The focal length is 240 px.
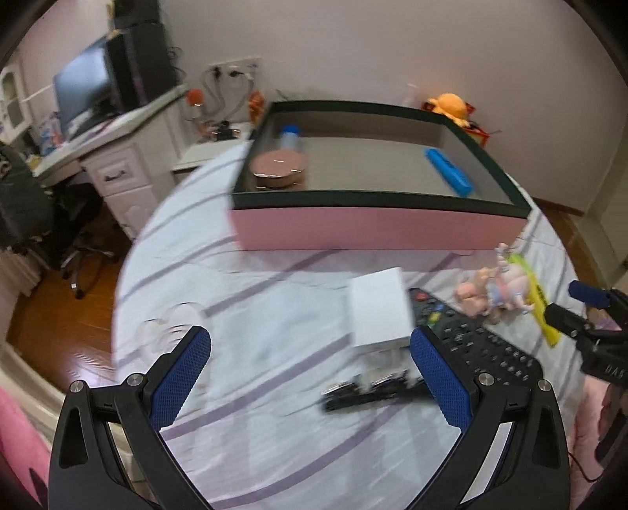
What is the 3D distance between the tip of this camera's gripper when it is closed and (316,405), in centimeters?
5.5

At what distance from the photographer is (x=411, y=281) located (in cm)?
18.1

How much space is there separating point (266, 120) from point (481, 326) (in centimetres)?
31.8

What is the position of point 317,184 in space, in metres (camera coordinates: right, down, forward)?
(0.010, -0.079, 0.252)

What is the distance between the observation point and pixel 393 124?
0.313 meters

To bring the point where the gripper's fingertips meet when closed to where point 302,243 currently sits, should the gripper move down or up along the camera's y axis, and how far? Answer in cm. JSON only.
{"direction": "up", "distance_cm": 4.7}

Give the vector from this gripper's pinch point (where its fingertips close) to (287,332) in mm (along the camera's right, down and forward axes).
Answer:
(-14, 15, 27)

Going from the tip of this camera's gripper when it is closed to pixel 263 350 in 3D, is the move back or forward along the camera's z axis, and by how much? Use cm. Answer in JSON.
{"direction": "forward", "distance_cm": 1.9}

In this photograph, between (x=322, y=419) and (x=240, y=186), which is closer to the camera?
(x=322, y=419)

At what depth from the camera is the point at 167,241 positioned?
210 millimetres

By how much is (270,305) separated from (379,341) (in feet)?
0.265

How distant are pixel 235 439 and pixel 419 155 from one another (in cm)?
37.9

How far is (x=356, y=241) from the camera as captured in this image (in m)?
0.195

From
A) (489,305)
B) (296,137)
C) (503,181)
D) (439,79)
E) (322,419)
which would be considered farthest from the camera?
(439,79)

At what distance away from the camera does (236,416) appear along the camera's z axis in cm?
12.1

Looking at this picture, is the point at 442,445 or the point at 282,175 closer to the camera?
the point at 442,445

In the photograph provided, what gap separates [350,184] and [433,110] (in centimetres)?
102.5

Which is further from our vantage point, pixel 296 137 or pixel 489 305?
pixel 296 137

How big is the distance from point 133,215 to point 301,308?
3.263 feet

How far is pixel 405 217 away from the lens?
173mm

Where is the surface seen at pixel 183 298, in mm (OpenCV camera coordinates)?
(-99, 32, 171)

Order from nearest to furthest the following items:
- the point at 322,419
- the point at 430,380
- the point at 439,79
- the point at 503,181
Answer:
the point at 430,380, the point at 322,419, the point at 503,181, the point at 439,79

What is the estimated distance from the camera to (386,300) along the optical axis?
144 mm

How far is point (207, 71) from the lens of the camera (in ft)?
2.635

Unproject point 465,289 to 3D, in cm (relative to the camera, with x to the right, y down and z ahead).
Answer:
(12.5, 2.5, 16.2)

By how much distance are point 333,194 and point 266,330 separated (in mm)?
104

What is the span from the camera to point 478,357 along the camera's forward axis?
128 mm
